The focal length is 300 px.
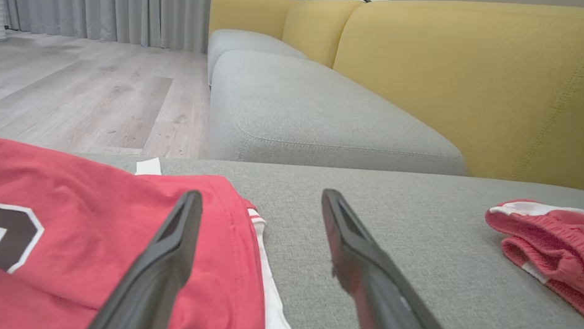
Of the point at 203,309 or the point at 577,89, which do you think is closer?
the point at 203,309

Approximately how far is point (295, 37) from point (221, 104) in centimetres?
164.9

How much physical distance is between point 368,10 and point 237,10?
5.302 ft

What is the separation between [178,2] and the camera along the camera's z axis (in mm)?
3057

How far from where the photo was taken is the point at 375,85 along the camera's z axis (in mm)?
1231

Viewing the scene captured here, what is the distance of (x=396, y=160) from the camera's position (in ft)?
2.16

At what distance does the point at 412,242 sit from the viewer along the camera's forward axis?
282 millimetres

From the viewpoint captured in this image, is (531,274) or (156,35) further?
(156,35)

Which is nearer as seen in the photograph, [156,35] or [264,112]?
[264,112]

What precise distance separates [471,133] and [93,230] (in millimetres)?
855

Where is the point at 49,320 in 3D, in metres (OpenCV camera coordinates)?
(-0.113, 0.073, 0.124)

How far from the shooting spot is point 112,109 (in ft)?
4.63

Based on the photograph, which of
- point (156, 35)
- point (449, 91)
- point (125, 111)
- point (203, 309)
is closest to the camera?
point (203, 309)

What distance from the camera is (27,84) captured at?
4.853 feet

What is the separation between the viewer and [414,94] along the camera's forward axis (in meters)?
1.01

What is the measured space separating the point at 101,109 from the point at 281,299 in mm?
1546

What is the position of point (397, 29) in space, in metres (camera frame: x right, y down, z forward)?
(0.376, -0.486, 1.143)

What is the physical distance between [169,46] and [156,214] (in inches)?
137.89

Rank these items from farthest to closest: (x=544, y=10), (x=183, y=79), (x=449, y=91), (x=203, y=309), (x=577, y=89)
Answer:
(x=183, y=79) > (x=449, y=91) > (x=544, y=10) > (x=577, y=89) > (x=203, y=309)

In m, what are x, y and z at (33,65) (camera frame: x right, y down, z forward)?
(-1.685, -0.651, 1.789)

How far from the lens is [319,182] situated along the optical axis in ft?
1.21

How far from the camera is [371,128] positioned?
2.258 ft

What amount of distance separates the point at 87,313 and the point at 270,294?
0.11 metres
